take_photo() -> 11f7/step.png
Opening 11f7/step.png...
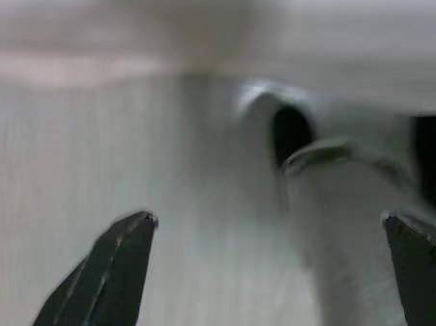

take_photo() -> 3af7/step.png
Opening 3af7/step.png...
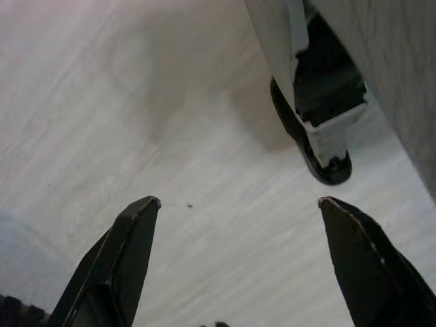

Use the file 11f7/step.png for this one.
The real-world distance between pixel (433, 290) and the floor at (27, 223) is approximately 665 mm.
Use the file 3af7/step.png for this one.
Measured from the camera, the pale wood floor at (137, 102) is 491 mm away.
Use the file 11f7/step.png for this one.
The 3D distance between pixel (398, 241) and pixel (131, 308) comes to 70 mm.
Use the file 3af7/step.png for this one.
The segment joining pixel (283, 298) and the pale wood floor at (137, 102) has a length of 494 mm.
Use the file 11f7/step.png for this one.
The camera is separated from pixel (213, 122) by 598 mm.
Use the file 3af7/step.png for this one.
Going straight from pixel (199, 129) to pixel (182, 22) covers 177 mm.
